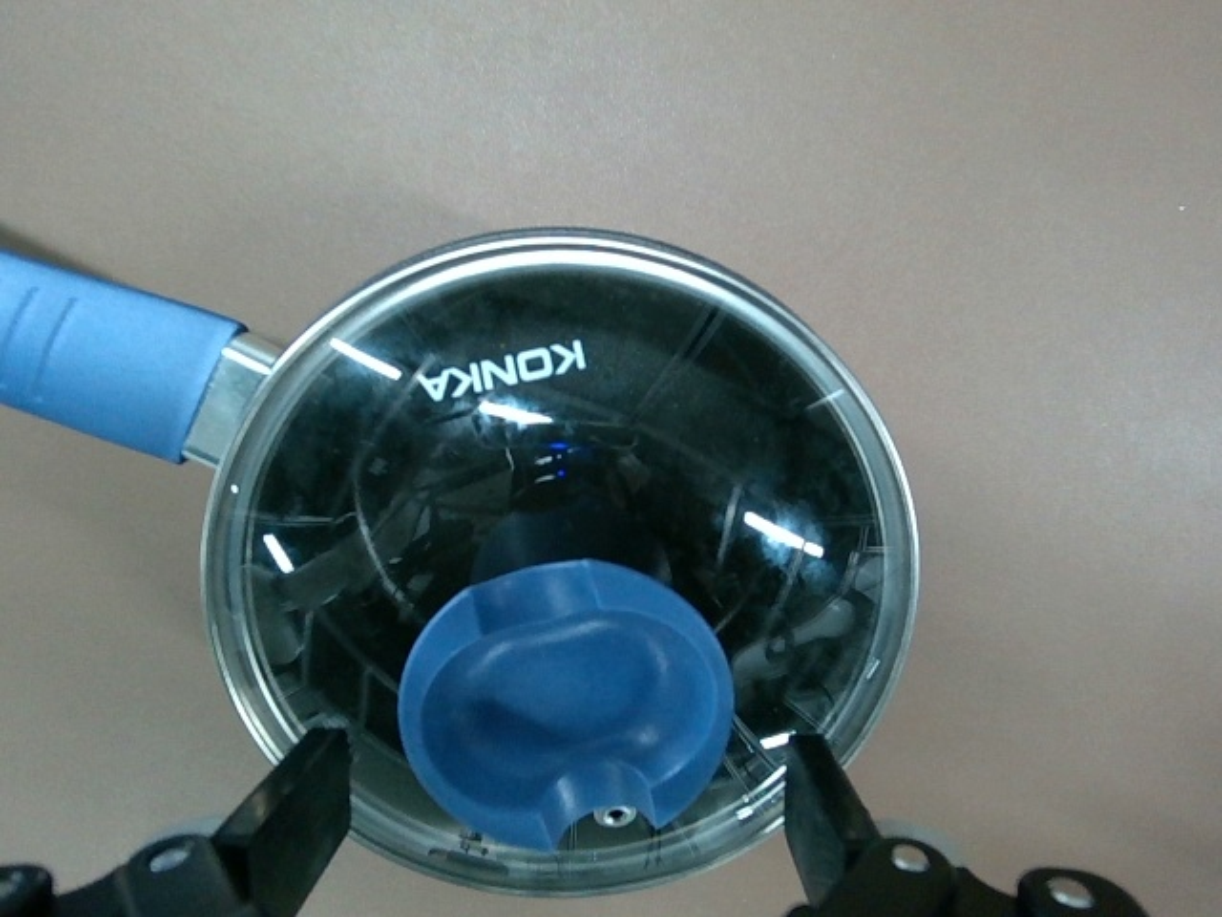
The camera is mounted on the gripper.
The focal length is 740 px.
| the blue knob at (566, 692) span across | 6.1 centimeters |
